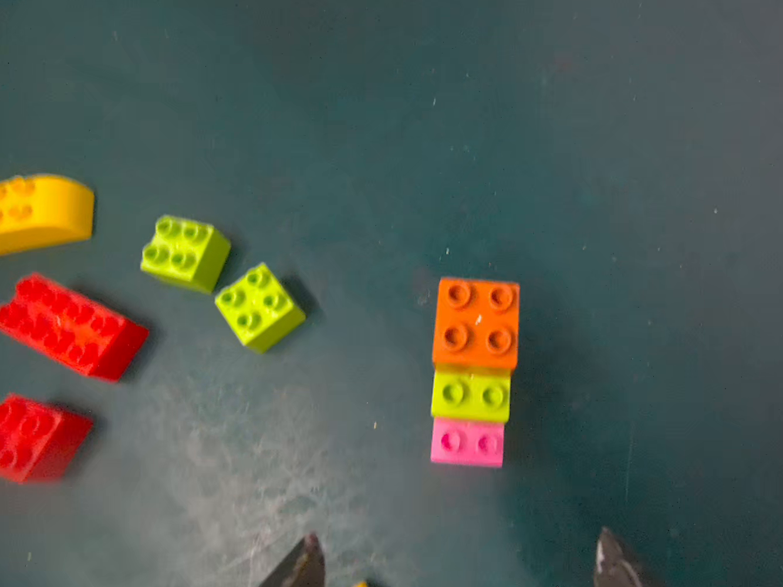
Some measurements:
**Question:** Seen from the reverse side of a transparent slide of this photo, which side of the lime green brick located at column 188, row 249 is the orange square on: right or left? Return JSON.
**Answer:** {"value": "left"}

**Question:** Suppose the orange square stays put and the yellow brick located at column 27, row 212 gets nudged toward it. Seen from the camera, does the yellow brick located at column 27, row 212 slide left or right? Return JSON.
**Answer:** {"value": "right"}

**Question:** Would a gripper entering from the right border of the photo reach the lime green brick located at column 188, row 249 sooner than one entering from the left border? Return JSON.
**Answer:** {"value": "no"}

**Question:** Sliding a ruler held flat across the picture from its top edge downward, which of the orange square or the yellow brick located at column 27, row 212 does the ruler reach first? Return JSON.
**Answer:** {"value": "the yellow brick"}

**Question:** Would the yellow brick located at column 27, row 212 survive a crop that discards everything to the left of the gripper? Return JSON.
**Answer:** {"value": "no"}

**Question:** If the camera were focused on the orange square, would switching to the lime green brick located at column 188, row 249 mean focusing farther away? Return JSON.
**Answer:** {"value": "yes"}

